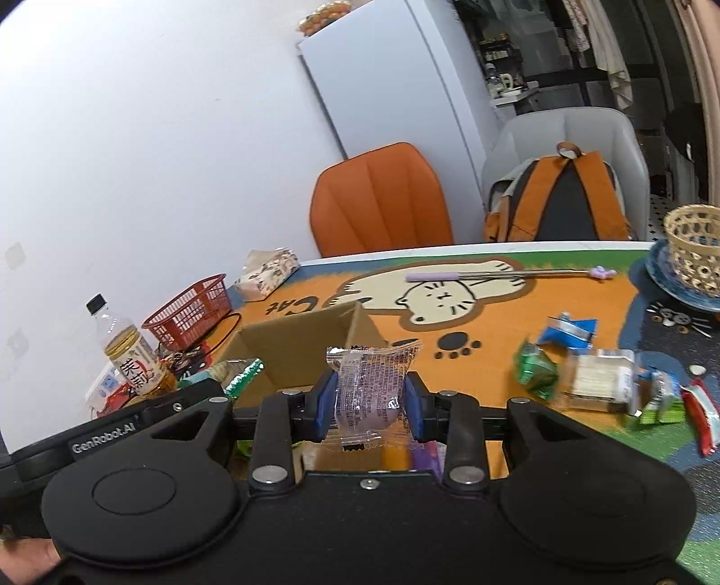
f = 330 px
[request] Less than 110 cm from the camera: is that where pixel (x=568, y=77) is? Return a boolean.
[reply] False
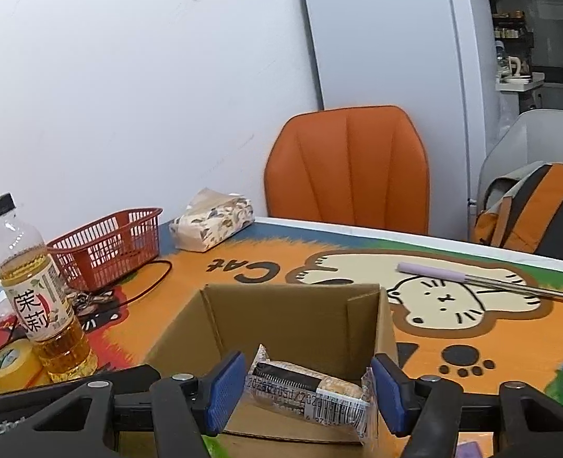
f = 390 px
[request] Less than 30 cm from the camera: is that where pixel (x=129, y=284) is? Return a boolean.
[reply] False
